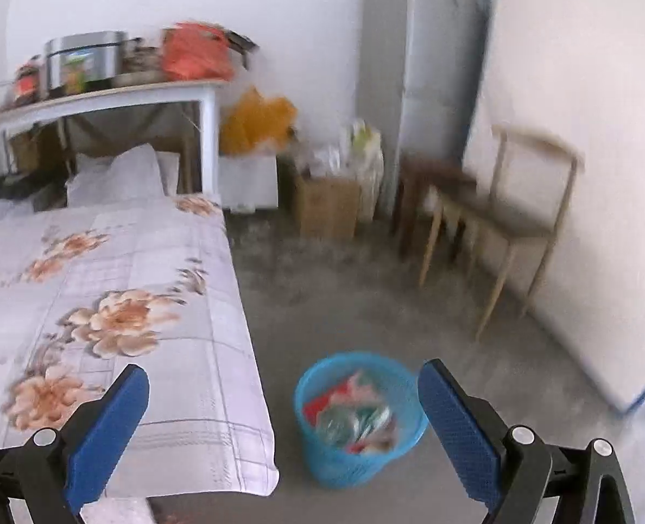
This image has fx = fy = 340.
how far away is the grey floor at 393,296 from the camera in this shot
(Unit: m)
1.27 m
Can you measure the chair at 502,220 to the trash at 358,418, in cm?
82 cm
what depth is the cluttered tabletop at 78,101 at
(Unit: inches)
25 in
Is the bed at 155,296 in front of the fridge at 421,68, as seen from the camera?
Yep
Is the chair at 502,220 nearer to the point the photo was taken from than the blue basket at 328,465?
Nope
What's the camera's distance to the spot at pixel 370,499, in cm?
58 cm
